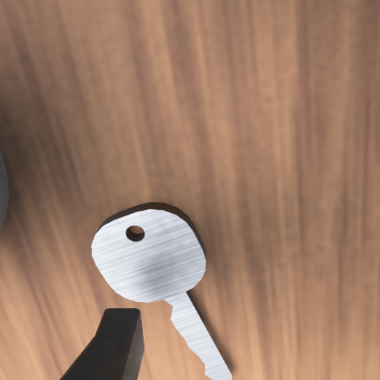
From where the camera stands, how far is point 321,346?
0.362 ft

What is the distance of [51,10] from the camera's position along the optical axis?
78 mm

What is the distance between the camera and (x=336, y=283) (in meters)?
0.101

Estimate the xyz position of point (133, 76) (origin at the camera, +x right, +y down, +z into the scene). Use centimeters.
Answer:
(-1.0, -2.1, 8.2)

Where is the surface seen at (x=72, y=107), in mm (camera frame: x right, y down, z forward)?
(-22, -15, 86)

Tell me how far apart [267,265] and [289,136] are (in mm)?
31

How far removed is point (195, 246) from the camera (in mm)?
95

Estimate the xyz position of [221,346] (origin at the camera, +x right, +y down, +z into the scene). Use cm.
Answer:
(0.8, 3.9, 11.2)

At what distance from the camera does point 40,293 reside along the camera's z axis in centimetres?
10.6

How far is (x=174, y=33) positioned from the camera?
0.078m

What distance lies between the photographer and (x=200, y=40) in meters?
0.079

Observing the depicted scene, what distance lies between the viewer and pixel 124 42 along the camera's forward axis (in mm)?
80

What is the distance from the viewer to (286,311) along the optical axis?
0.106 m
